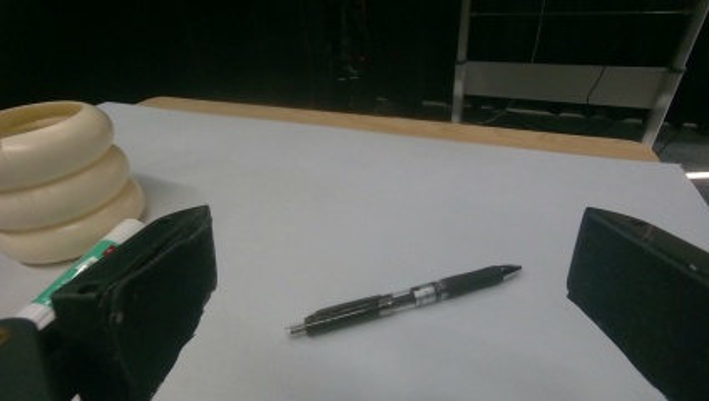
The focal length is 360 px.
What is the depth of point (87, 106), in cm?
27.2
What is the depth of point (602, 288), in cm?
8.0
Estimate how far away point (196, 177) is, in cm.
37.3
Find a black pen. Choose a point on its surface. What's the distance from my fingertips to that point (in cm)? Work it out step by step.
Where the fingertips would meet: at (382, 221), depth ≈ 11.2 cm
Black pen: at (365, 309), depth ≈ 20.9 cm
Ahead = object depth - fingertip depth = 20.9 - 11.2 = 9.7 cm
Right of the fingertips ≈ -0.2 cm
Down from the fingertips ≈ 5.6 cm
Straight-line distance = sqrt(ahead^2 + right^2 + down^2) = sqrt(9.7^2 + (-0.2)^2 + 5.6^2) = 11.2 cm
